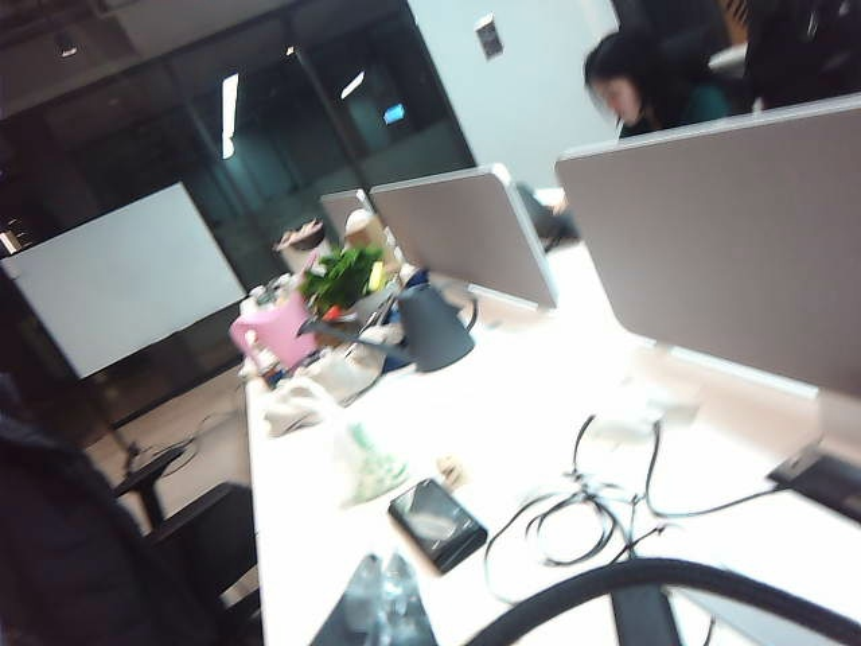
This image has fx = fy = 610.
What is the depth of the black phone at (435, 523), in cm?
75.5
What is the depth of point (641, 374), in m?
0.94
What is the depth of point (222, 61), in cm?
465.2
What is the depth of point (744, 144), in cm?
61.4
